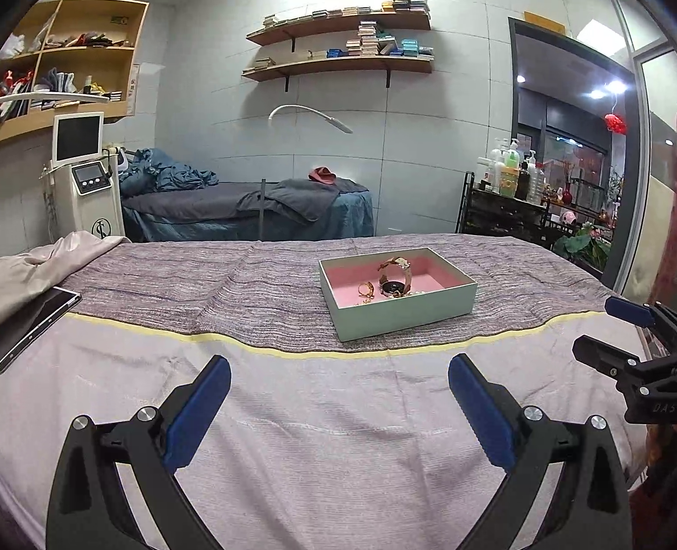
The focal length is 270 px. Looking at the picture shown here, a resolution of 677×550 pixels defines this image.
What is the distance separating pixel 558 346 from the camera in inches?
10.06

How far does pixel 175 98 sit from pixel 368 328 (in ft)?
9.147

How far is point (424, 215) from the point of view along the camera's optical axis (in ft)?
4.960

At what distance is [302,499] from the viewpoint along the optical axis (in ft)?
0.458

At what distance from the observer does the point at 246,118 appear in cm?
167.2

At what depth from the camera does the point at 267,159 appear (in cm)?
173.2

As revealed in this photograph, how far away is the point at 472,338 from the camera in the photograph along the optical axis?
30.8cm

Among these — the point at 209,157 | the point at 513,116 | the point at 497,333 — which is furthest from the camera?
the point at 209,157

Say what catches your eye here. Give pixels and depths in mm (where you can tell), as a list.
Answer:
- mint-green open box [405,318]: 330 mm
- crumpled pink cloth [42,262]
- tablet [27,327]
- white machine [89,178]
- watch [394,276]: 470 mm

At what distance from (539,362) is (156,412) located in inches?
13.64

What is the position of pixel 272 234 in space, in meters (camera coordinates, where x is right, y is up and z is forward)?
(-0.256, 0.160, 1.036)

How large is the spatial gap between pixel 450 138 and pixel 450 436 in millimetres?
1515

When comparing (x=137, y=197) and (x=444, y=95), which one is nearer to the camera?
(x=444, y=95)

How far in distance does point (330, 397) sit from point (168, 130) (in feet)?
9.288

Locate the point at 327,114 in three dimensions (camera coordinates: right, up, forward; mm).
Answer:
(-65, 997, 1477)

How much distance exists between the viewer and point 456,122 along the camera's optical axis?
4.057ft

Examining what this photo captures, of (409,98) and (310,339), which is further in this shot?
(409,98)

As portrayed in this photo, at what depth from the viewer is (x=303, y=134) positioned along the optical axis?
5.193ft
